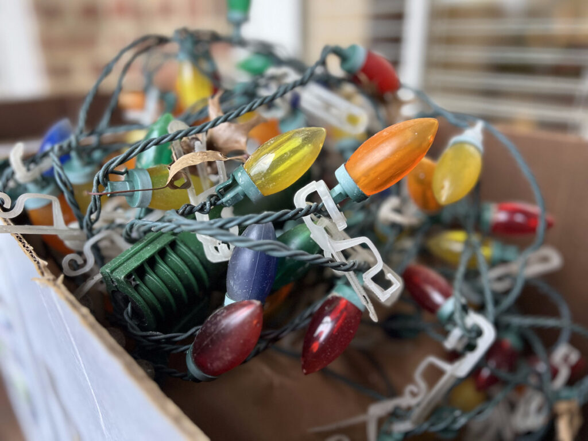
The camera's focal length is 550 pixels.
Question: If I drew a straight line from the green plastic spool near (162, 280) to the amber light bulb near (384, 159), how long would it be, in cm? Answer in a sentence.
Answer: Taking depth into account, the green plastic spool near (162, 280) and the amber light bulb near (384, 159) are 10.4 centimetres apart.

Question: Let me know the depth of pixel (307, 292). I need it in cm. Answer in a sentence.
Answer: Pixel (307, 292) sits 32.5 centimetres from the camera.

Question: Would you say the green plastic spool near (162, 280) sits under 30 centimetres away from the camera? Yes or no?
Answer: Yes.

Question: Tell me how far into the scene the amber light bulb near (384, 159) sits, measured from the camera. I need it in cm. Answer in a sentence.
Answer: The amber light bulb near (384, 159) lies at roughly 21.1 centimetres from the camera.

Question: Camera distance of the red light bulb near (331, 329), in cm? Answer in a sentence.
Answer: From the viewpoint of this photo, the red light bulb near (331, 329) is 23.8 centimetres away.

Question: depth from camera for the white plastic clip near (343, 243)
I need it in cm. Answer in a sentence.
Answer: The white plastic clip near (343, 243) is at a depth of 22.2 centimetres.

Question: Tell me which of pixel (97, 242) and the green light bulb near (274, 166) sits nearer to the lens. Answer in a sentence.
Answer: Of the two, pixel (97, 242) and the green light bulb near (274, 166), the one nearest the camera is the green light bulb near (274, 166).

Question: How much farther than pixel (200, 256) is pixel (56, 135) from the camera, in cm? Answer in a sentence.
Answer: Behind pixel (200, 256), at a greater camera distance, sits pixel (56, 135), by 6.9 centimetres.

